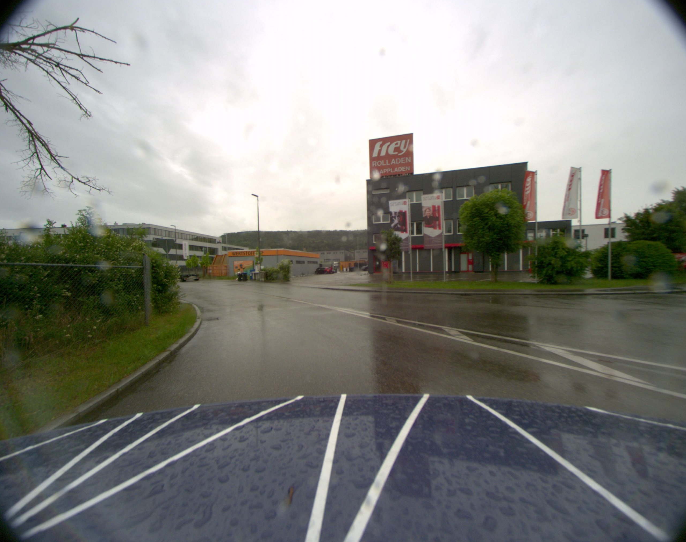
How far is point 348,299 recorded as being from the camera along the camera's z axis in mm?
12326

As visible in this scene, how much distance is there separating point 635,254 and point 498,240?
32.0 ft

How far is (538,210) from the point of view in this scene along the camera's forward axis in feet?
49.1

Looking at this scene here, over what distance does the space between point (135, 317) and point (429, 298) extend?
10998mm

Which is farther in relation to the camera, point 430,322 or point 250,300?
point 250,300

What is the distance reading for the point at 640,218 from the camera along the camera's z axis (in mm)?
17772

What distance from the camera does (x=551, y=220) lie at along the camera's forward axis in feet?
142

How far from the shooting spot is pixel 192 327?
741 centimetres

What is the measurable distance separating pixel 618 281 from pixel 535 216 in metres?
6.89

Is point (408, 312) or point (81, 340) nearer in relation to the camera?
point (81, 340)

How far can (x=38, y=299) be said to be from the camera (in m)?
4.72

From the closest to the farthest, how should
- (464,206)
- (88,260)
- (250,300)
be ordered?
(88,260) → (250,300) → (464,206)

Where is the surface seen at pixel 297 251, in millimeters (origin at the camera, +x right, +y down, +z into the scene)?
(-8400, -3506, 45311)

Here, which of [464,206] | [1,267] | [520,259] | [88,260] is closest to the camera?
[1,267]

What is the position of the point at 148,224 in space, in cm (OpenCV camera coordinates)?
(-5326, -1271, 6761)

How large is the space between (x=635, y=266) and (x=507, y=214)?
1000cm

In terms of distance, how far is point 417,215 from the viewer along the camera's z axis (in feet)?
98.1

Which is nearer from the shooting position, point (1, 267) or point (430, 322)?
point (1, 267)

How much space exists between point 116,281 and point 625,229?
3058 cm

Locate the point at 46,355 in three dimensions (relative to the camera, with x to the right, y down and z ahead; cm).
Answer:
(-528, 151, 438)

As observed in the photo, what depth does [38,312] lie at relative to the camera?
4.70 meters

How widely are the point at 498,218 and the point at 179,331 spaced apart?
1702cm

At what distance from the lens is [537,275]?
49.2ft
